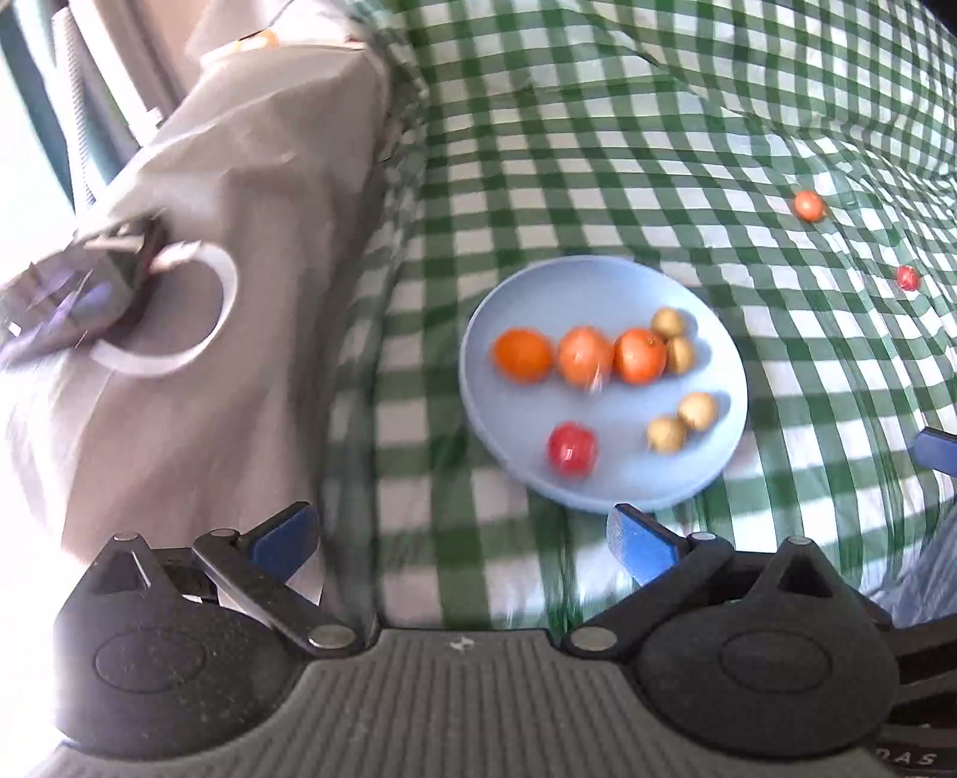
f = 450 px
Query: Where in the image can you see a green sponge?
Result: This image doesn't seem to have a green sponge in it.
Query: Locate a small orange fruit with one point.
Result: column 808, row 204
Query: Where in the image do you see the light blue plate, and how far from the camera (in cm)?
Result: column 604, row 479, 25 cm
